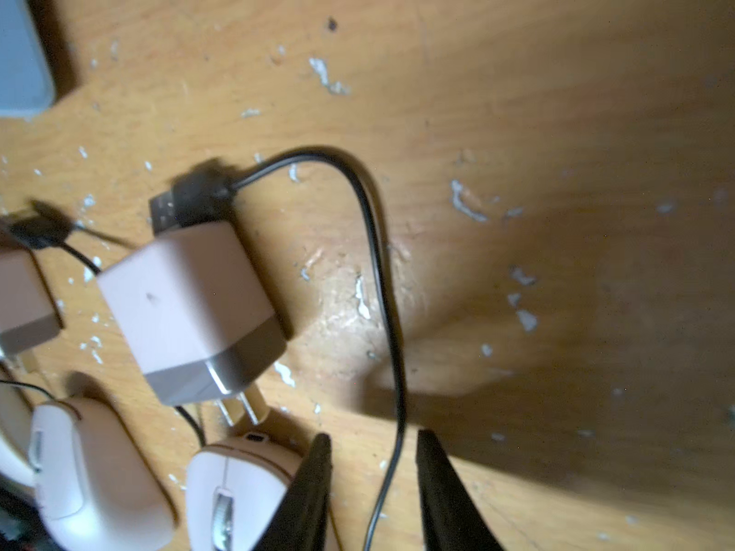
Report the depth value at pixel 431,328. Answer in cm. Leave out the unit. 8.4
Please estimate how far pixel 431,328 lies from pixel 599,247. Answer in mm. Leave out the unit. 41
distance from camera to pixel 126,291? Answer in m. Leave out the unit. 0.086
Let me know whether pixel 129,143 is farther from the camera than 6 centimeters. Yep
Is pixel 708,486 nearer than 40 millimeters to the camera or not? Nope
